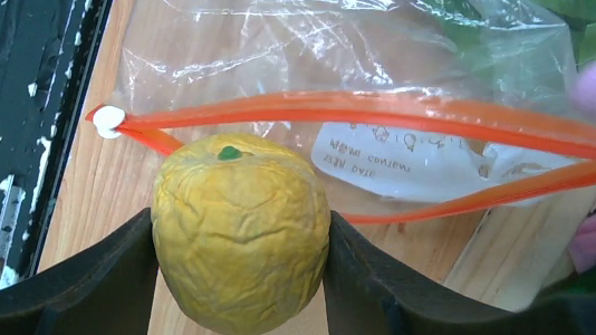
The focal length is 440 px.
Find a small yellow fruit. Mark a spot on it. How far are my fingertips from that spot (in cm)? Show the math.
Where the fingertips would meet: pixel (241, 221), depth ≈ 14.9 cm
Small yellow fruit: pixel (242, 212), depth ≈ 11.1 cm
Forward = object depth - fingertip depth = 11.1 - 14.9 = -3.8 cm
Right of the fingertips ≈ 0.2 cm
Down from the fingertips ≈ -0.7 cm
Total distance = sqrt(forward^2 + right^2 + down^2) = sqrt((-3.8)^2 + 0.2^2 + (-0.7)^2) = 3.9 cm
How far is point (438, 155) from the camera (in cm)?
23.0
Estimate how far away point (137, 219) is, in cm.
13.2
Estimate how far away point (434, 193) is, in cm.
22.2
